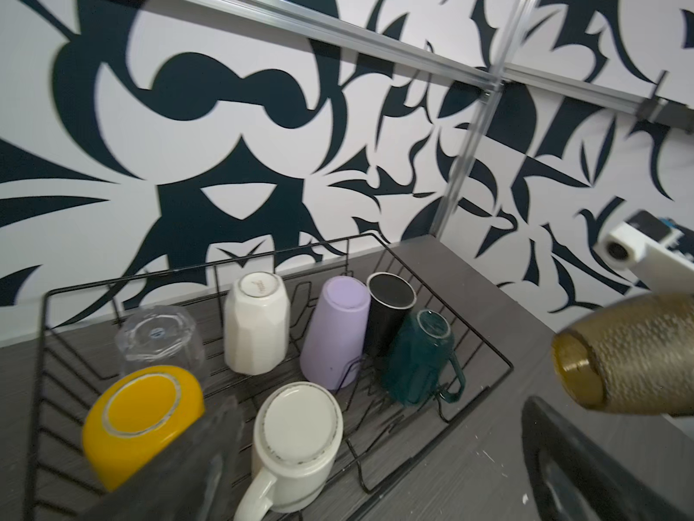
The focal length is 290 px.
<question>A rangefinder aimed at the yellow mug at x=151, y=406 accidentally measured the dark-green mug at x=423, y=342 instead. Is the resulting reading for the yellow mug at x=151, y=406 too high or too low?</question>
<answer>too high</answer>
<question>Imagine looking back at the camera from the far side of the scene. Would the yellow mug at x=151, y=406 be on your left or right compared to the white mug at x=299, y=424?</question>
<answer>right</answer>
<question>If pixel rows were numbered from the bottom of the photo upward, which of the dark-green mug at x=423, y=342 or the white mug at x=299, y=424 would sit on a lower-numbered row?</question>
<answer>the white mug</answer>
<question>If I tell someone to run a cable straight from the camera to one object, which needs more cable, the dark-green mug at x=423, y=342 or the yellow mug at x=151, y=406?</question>
<answer>the dark-green mug</answer>
<question>If the yellow mug at x=151, y=406 were pushed toward the right edge of the photo, would it get horizontally farther from the dark-green mug at x=423, y=342?</question>
<answer>no</answer>
<question>Is it accurate to tell a viewer of this photo that the dark-green mug at x=423, y=342 sits on the left side of the white mug at x=299, y=424?</question>
<answer>no</answer>
